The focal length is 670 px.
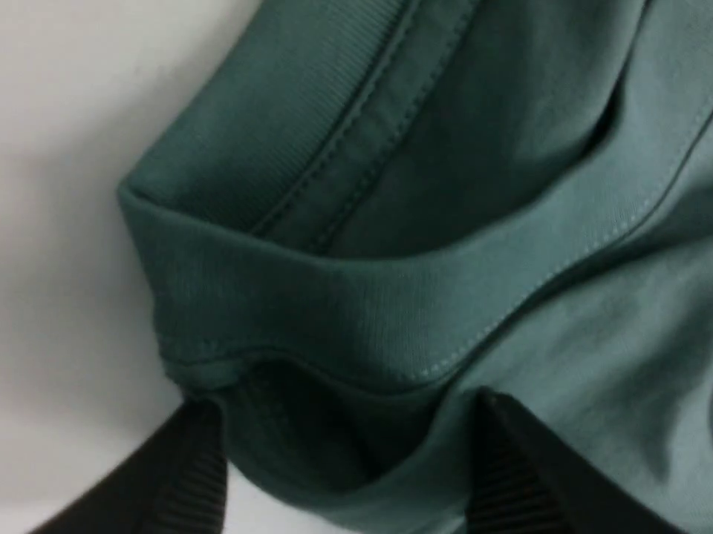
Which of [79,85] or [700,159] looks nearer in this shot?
[79,85]

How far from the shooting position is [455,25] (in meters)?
0.103

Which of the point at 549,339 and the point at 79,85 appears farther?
the point at 549,339

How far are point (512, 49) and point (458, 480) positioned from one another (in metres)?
0.071

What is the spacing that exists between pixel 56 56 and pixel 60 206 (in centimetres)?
2.1

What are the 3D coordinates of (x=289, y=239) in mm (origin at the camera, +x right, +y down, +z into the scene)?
(-11, -4, 108)

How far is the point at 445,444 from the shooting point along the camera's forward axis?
0.368 feet

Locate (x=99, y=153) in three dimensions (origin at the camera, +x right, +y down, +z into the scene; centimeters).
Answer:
(-3.8, -1.7, 9.9)

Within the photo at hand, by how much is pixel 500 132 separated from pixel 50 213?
0.229ft

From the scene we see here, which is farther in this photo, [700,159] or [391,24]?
[700,159]

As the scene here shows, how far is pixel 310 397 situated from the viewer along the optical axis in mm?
115

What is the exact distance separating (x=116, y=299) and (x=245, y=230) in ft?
0.076

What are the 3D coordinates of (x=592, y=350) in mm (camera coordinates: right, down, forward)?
(45, 16, 131)

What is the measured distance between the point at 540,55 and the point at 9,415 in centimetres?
10.0

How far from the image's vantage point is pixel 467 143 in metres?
0.108

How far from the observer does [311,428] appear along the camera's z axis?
0.115m

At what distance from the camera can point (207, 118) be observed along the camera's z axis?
98 mm

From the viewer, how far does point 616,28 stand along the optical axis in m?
0.103

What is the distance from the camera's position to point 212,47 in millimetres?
99

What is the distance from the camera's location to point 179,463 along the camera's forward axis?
0.089 meters
